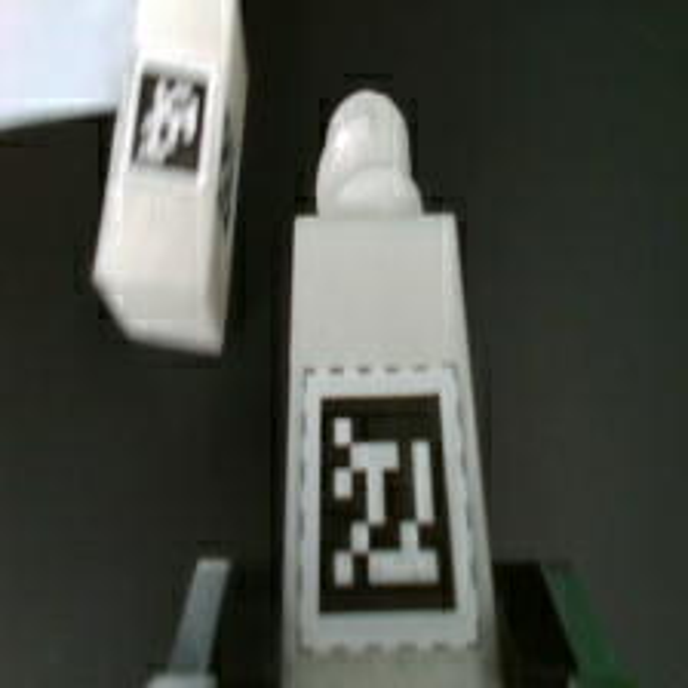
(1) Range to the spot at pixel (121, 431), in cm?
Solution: approximately 15.4 cm
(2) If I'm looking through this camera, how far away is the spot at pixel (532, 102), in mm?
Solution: approximately 193 mm
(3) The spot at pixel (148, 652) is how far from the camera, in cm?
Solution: approximately 14.3 cm
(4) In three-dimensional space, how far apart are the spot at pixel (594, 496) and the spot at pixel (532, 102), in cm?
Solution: approximately 8.8 cm
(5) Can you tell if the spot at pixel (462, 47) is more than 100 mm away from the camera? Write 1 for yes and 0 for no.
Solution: 1
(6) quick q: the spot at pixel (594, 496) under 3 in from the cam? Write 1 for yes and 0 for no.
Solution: 0
